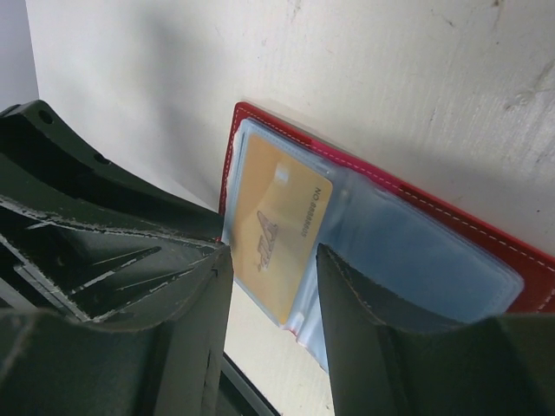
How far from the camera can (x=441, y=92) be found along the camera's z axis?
0.362ft

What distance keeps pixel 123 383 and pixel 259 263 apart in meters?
0.130

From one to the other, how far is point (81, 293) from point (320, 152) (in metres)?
0.138

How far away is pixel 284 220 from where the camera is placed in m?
0.162

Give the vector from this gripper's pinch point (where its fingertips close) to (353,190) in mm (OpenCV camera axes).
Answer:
(31, -26, -14)

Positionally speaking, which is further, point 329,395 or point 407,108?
point 329,395

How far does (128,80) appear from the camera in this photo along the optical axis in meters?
0.274

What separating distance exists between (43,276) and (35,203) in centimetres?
3.8

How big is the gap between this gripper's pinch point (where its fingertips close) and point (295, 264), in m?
0.017

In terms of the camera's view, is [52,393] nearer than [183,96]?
Yes

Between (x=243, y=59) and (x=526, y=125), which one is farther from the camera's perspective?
(x=243, y=59)

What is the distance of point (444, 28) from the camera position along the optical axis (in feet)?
0.348

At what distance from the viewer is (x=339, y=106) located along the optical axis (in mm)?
139

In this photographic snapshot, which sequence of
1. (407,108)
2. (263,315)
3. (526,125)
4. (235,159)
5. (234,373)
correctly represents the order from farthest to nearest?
(234,373), (263,315), (235,159), (407,108), (526,125)

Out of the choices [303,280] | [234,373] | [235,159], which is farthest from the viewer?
[234,373]

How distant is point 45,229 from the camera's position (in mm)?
159

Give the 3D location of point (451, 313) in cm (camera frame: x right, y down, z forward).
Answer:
(6.0, 3.5, 11.6)

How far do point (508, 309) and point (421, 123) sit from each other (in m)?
0.067

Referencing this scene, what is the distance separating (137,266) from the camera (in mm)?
178

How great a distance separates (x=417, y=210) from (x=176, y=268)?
125 millimetres

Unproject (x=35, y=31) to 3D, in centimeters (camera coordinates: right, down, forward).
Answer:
(-32.2, -23.9, 44.4)

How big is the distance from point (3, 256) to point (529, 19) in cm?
22.0

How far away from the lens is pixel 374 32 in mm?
122

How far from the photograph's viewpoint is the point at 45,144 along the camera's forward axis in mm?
167

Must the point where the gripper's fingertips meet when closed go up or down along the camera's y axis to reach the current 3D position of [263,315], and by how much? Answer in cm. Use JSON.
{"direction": "down", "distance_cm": 4.6}

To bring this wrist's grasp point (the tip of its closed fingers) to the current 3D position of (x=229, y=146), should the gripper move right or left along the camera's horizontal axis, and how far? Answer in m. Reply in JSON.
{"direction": "left", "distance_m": 0.027}

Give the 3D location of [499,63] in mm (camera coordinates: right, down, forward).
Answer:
(65, -43, 98)
